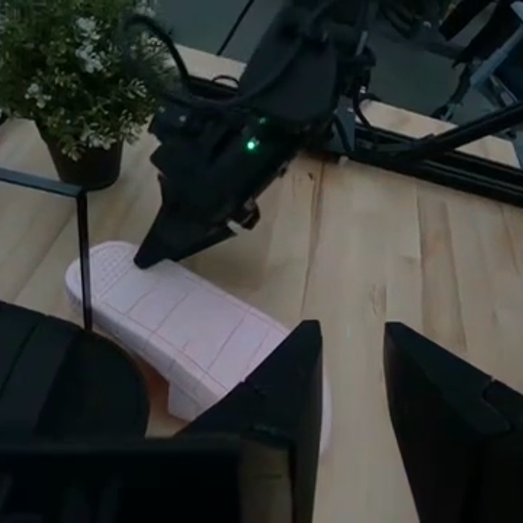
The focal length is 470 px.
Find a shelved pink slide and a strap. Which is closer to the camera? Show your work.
Shelved pink slide: at (199, 334), depth ~ 37.1 cm
Strap: at (54, 336), depth ~ 31.7 cm
Depths: 31.7 < 37.1
Closer: strap
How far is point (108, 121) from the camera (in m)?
0.408
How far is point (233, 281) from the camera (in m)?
0.491
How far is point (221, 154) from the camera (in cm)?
33.5
